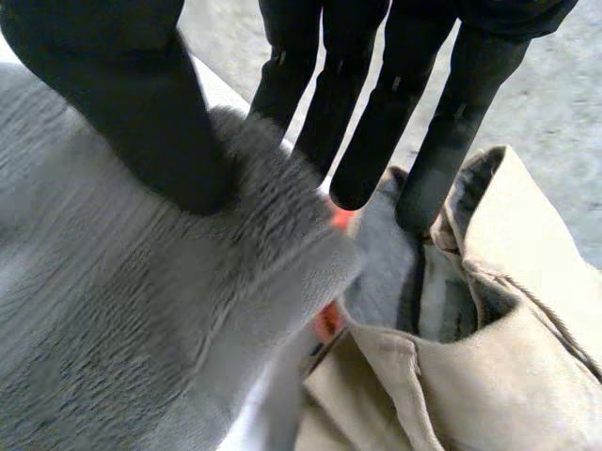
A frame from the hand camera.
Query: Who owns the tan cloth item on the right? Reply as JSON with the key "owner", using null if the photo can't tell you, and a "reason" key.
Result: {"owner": null, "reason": "The photo doesn't show who owns it."}
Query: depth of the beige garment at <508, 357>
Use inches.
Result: 3.9 inches
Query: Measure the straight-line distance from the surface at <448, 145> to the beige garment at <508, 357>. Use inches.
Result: 2.6 inches
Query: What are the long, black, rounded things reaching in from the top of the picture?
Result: Robot gripper fingers
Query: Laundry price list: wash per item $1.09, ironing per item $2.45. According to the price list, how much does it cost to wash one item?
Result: Washing one item costs $1.09.
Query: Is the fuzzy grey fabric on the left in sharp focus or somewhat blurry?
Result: Somewhat blurry
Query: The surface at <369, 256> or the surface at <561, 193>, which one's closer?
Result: the surface at <369, 256>
